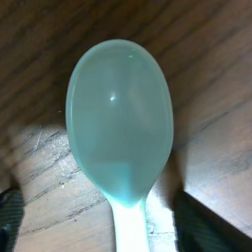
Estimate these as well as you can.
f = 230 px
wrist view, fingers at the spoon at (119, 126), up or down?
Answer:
up
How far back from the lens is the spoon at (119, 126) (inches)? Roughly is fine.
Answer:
3in
